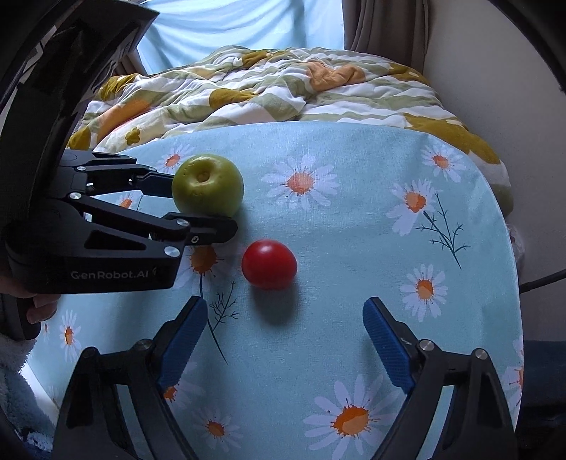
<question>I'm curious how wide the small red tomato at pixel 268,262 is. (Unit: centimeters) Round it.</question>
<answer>3 cm or so.</answer>
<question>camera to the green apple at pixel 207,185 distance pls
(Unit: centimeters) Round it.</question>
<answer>Estimated at 13 cm.</answer>
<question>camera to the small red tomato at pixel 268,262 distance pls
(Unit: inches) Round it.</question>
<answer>Depth: 5 in.</answer>
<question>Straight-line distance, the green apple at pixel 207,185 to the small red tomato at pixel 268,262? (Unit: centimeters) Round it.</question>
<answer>It comes to 6 cm.</answer>
